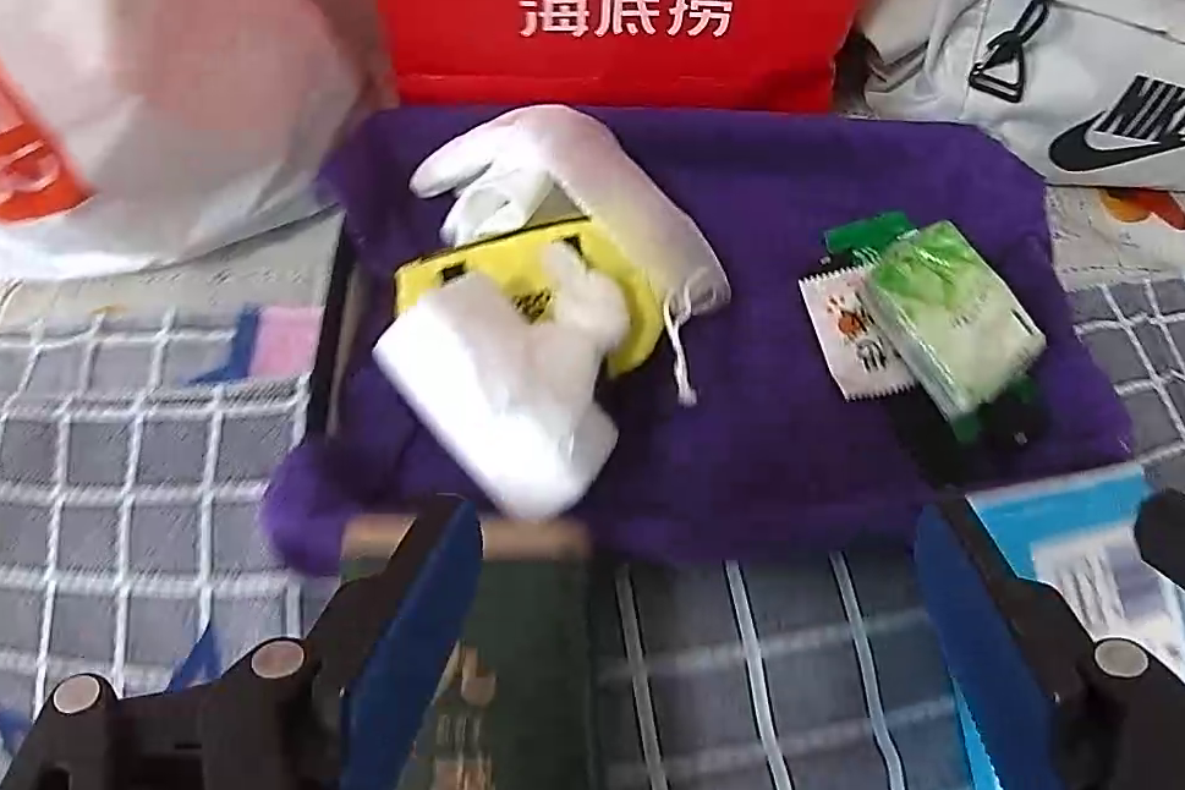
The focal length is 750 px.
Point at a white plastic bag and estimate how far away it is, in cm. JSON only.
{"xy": [115, 91], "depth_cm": 19.6}
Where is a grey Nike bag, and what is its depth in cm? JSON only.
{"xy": [1026, 14], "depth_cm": 34.9}
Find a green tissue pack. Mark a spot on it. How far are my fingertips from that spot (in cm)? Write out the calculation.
Where the fingertips would meet: at (697, 510), depth ≈ 13.1 cm
Green tissue pack: at (952, 317), depth ≈ 30.7 cm
Forward = object depth − fingertip depth = 30.7 − 13.1 = 17.6 cm
Right of the fingertips ≈ 10.8 cm
Down from the fingertips ≈ -3.3 cm
Total distance = √(forward² + right² + down²) = √(17.6² + 10.8² + (-3.3)²) = 20.9 cm
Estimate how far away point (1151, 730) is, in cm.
6.2
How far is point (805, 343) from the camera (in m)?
0.336
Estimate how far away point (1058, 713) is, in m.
0.069
